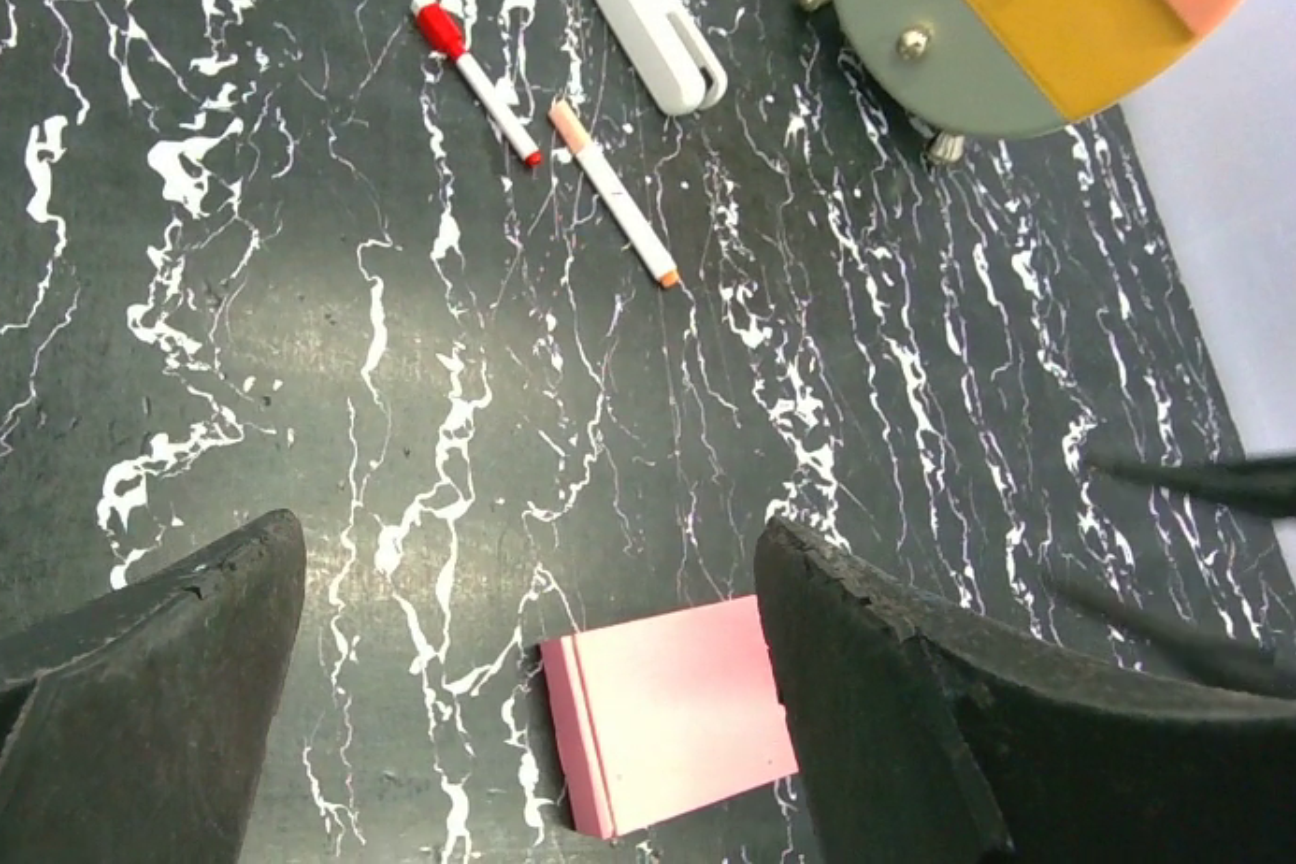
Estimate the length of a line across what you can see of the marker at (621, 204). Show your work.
Physical size: about 12.4 cm
Opposite edges: (556, 104), (674, 286)
Size in pixels = sqrt((674 - 556)^2 + (286 - 104)^2) = 217 px
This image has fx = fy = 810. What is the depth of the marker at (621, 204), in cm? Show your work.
Depth = focal length * physical size / size in pixels = 810 * 12.4 / 217 = 46.3 cm
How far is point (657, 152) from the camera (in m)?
0.494
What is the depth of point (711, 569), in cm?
41.2
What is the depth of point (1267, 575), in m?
0.637
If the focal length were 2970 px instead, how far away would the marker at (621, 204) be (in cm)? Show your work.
Depth = focal length * physical size / size in pixels = 2970 * 12.4 / 217 = 169.7 cm
